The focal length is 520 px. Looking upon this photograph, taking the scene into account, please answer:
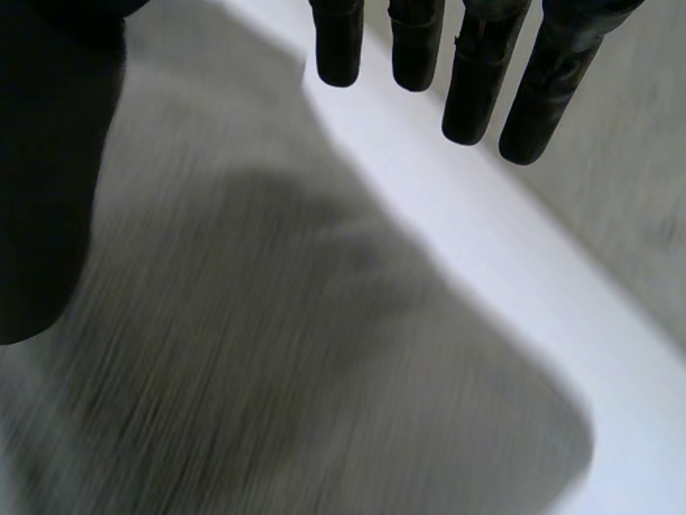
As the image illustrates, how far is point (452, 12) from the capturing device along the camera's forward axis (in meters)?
0.634

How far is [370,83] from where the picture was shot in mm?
553

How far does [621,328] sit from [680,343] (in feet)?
0.294

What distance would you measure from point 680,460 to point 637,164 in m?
0.294

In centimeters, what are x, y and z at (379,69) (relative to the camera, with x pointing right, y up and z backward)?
(4.1, 21.3, -59.4)

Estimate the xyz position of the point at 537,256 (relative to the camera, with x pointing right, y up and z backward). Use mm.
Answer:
(183, 0, -495)

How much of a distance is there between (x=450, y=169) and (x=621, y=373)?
23.6 centimetres

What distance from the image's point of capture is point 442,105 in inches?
24.46

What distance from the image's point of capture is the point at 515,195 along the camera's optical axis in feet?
1.882

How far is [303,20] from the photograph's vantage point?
1.876 feet

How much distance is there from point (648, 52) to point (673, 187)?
13.5 centimetres

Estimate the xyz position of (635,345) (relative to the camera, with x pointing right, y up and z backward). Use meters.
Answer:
(0.273, -0.083, -0.492)

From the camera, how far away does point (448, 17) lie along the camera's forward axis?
2.091 feet

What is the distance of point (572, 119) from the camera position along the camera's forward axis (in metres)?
0.573

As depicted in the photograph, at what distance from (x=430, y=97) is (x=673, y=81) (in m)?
0.242

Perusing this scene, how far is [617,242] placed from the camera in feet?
1.844

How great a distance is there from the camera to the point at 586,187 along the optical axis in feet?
1.883

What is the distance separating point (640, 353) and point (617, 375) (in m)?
0.076

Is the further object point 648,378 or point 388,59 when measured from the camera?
point 388,59
